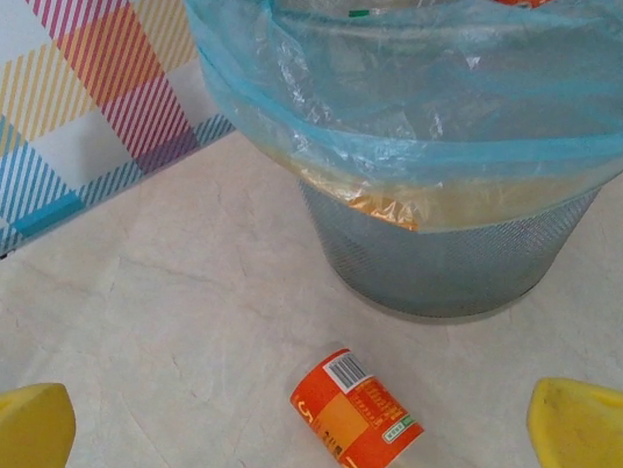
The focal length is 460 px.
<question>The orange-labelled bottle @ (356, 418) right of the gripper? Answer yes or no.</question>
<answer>Yes</answer>
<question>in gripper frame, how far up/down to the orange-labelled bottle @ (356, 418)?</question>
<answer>Down 0.165 m</answer>
